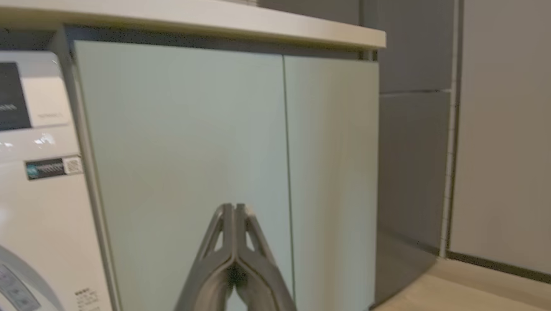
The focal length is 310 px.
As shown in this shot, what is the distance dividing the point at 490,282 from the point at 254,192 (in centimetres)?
134.9

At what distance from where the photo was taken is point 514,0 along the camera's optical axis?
4.112 feet

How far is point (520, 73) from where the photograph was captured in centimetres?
129.9

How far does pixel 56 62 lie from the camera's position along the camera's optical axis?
0.343 meters

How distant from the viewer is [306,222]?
2.514 ft

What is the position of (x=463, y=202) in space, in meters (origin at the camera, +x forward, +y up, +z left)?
(1.519, -0.219, -0.863)

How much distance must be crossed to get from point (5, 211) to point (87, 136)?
0.131 meters

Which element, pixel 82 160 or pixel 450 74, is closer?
pixel 82 160

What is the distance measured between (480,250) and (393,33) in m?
1.134

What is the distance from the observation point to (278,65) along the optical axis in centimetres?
62.7

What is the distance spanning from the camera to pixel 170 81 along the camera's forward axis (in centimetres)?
45.3

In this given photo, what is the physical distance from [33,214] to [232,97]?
353mm

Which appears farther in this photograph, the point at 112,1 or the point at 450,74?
the point at 450,74

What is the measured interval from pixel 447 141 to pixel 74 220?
1.499 meters

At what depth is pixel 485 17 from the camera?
4.341ft

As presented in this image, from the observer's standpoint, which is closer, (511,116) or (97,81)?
(97,81)

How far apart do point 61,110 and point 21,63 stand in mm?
66

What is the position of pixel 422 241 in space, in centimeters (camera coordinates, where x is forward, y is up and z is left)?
(143.4, -38.4, -64.6)

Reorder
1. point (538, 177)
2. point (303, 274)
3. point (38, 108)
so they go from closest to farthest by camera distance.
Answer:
point (38, 108) → point (303, 274) → point (538, 177)

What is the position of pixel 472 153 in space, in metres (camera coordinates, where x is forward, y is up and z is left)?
(1.458, 0.006, -0.862)

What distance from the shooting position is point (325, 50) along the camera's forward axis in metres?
0.753

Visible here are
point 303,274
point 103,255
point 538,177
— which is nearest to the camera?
point 103,255

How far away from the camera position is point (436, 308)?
4.043ft
